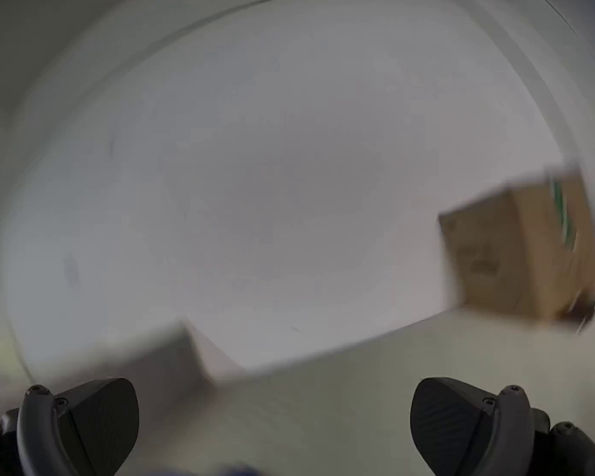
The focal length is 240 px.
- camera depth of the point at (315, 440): 0.46 m
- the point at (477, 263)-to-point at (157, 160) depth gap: 0.49 m
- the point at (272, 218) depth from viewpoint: 1.28 m
